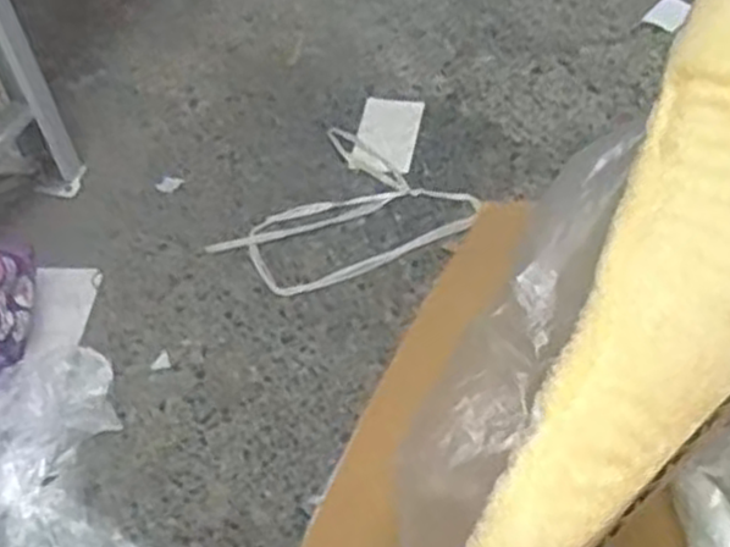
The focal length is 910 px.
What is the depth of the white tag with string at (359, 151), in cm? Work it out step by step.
Edge pixels: (204, 251), (420, 126)
Real size ≈ 30.1 cm
Size in the image = √((420 - 204)² + (251 - 126)²) = 250 px
Distance = focal length · real size / size in the image = 910 · 30.1 / 250 = 109.6 cm
